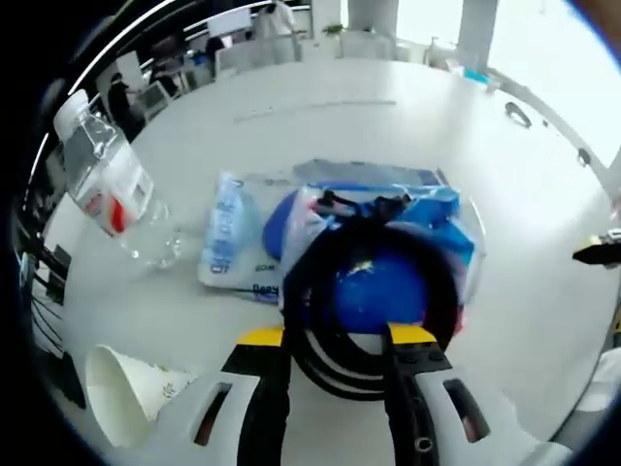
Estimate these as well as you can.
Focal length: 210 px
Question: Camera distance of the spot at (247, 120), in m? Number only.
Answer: 0.287

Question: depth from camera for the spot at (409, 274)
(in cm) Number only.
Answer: 12.3

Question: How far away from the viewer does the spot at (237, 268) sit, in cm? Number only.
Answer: 13.9

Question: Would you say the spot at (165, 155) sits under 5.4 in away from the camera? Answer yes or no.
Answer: no

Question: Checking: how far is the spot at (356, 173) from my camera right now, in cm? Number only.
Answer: 18.0

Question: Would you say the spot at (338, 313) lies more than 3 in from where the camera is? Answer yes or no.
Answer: yes

